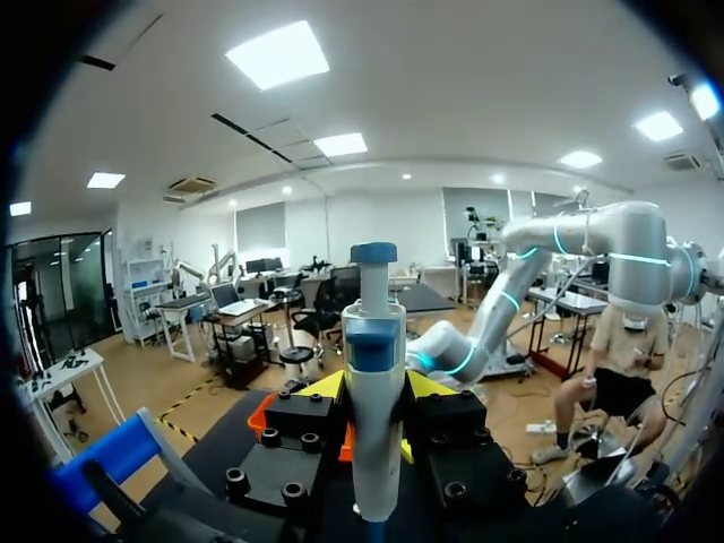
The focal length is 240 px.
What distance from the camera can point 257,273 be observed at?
5.367m

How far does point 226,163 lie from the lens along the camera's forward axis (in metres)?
2.601

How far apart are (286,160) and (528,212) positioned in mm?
5197

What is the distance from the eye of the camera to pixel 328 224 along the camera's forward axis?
5.142m

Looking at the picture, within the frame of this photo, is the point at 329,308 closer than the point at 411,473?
No

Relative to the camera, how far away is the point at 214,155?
7.355ft

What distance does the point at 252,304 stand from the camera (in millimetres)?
2142

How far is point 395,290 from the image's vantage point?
2.558 meters

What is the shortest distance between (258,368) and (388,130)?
3133 millimetres

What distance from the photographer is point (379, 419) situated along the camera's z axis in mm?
93

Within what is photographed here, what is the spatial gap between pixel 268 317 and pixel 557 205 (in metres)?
6.687

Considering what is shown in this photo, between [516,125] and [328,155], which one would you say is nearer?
[516,125]

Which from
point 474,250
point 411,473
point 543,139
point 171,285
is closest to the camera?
point 411,473

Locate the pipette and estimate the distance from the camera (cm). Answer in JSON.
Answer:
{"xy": [373, 386], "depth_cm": 9.2}

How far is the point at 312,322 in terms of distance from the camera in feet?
7.216

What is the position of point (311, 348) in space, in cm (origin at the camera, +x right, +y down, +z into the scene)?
(-56.5, 59.3, 207.0)

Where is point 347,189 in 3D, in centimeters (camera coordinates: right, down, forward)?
(-56.2, -200.6, 483.9)

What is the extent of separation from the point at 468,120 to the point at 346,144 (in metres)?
1.521
